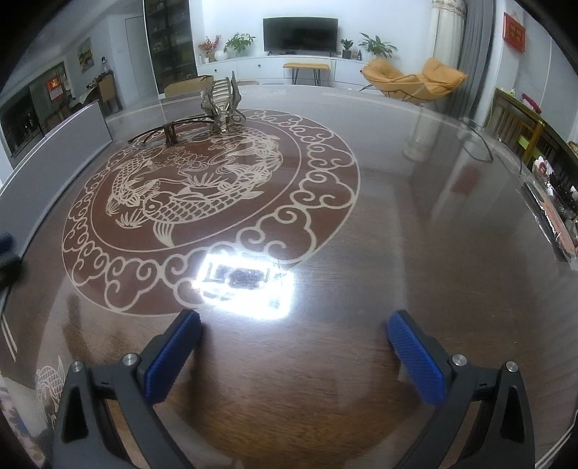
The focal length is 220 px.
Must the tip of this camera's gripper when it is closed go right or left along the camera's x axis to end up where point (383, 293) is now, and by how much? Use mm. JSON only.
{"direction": "right", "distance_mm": 57}

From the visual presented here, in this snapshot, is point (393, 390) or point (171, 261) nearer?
point (393, 390)

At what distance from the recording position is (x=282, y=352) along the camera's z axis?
0.12 m

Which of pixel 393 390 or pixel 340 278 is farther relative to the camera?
pixel 340 278

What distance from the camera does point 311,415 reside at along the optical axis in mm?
93

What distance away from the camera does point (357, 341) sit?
119 millimetres

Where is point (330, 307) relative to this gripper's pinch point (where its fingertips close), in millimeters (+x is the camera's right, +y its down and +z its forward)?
(20, 2, 3)

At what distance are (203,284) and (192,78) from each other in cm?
329.7

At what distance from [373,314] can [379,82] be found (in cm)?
213.5

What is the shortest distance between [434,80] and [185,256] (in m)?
2.52

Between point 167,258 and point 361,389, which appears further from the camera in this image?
point 167,258

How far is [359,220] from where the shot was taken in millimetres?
178

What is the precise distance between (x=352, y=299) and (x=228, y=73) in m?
3.15

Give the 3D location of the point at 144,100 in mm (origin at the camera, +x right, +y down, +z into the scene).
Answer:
(-2603, -2475, 2490)

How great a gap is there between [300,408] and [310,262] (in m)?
0.10

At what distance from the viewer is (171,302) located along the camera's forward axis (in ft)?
0.42

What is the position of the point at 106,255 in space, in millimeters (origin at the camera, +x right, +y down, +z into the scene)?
(-176, 10, 147)

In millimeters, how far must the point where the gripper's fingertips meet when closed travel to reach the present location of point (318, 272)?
29

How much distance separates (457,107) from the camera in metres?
1.75

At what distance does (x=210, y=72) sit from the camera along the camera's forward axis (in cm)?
211.1

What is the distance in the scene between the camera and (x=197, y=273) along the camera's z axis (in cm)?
14.3

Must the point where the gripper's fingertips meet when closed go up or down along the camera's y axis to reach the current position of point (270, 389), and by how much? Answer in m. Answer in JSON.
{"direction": "down", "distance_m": 0.042}

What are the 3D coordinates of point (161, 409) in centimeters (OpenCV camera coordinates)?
(-8.0, 9.8, 8.5)

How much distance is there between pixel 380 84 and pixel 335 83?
899 mm

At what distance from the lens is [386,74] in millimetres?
1560
